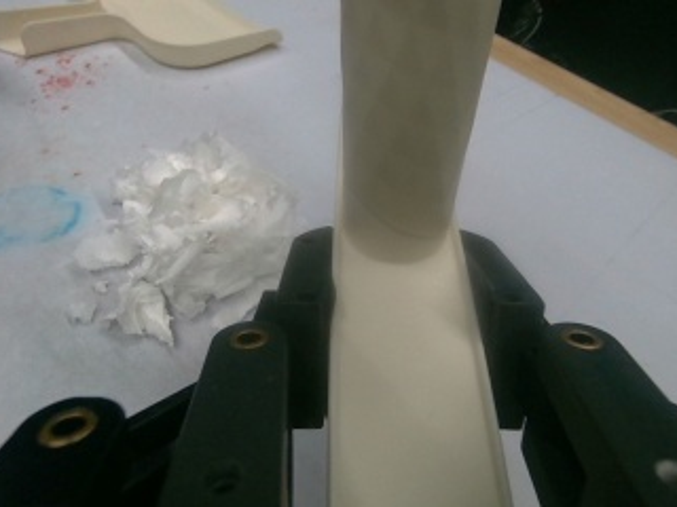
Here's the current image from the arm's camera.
In this picture, how far from the camera is the point at x=529, y=47? Report lengths in millimetres. Answer: ~1725 mm.
Which one is closer to the lens, the point at x=155, y=465 or the point at x=113, y=389, in this image? Answer: The point at x=155, y=465.
How far does the camera sit from the point at x=108, y=315? Report lengths in millimetres. Answer: ~206 mm.
Could you work out the distance between the point at x=295, y=332 and the point at x=119, y=136? Report lengths in millimetres. Answer: ~260 mm.
i need the depth for the point at x=538, y=402
Report lengths in millimetres. Answer: ~74 mm.
camera to the point at x=295, y=332 distance pls
Report lengths in millimetres. Answer: ~80 mm.
the camera and the point at x=119, y=136 more than 400 mm apart? (Y/N) Answer: N.
how far is it the point at x=108, y=315 to the point at x=529, y=47
Report lengths in millimetres. Answer: ~1915 mm.
